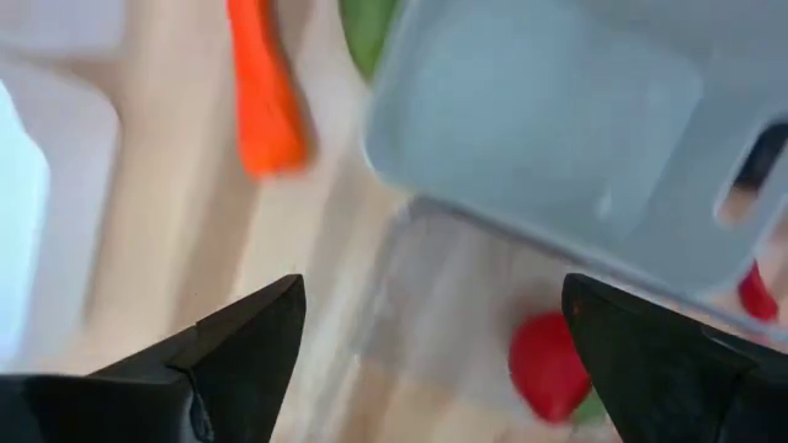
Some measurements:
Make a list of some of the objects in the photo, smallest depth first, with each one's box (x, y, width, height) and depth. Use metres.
1. white plastic container: [0, 81, 50, 287]; 0.196 m
2. green vegetable: [340, 0, 59, 80]; 0.205 m
3. orange carrot: [227, 0, 81, 177]; 0.216 m
4. white plastic container: [0, 55, 118, 315]; 0.222 m
5. red object: [509, 313, 82, 110]; 0.229 m
6. white plastic container: [364, 0, 424, 299]; 0.253 m
7. red object: [739, 262, 39, 60]; 0.271 m
8. clear plastic container: [309, 201, 464, 242]; 0.275 m

